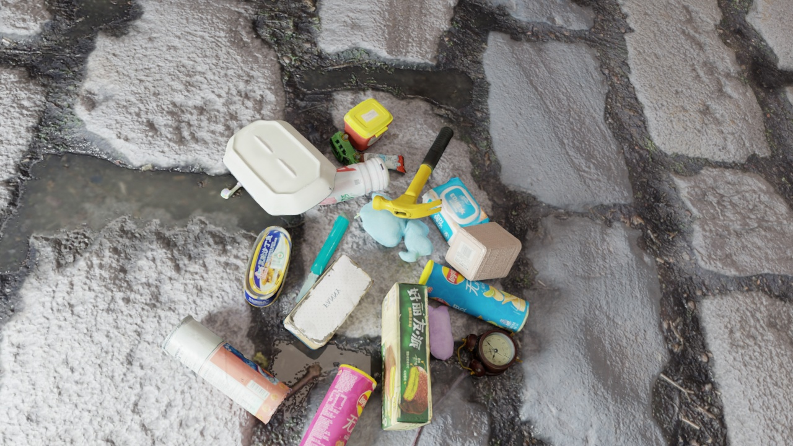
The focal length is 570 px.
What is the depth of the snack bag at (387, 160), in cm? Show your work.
Opposite edges: (360, 155), (404, 167)
Actual size ≈ 9.9 cm
Size in pixels = √((404 - 360)² + (167 - 155)²) = 46 px
Distance from the camera = focal length · actual size / size in pixels = 570 · 9.9 / 46 = 122.7 cm
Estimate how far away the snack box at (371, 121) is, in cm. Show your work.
Opposite edges: (351, 143), (388, 111)
Actual size ≈ 10.5 cm
Size in pixels = √((388 - 351)² + (143 - 111)²) = 49 px
Distance from the camera = focal length · actual size / size in pixels = 570 · 10.5 / 49 = 122.1 cm
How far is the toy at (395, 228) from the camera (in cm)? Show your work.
Opposite edges: (363, 205), (431, 254)
Actual size ≈ 16.8 cm
Size in pixels = √((431 - 363)² + (254 - 205)²) = 84 px
Distance from the camera = focal length · actual size / size in pixels = 570 · 16.8 / 84 = 114.0 cm
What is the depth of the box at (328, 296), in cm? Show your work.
Opposite edges: (358, 266), (297, 339)
Actual size ≈ 17.3 cm
Size in pixels = √((358 - 297)² + (339 - 266)²) = 95 px
Distance from the camera = focal length · actual size / size in pixels = 570 · 17.3 / 95 = 103.8 cm
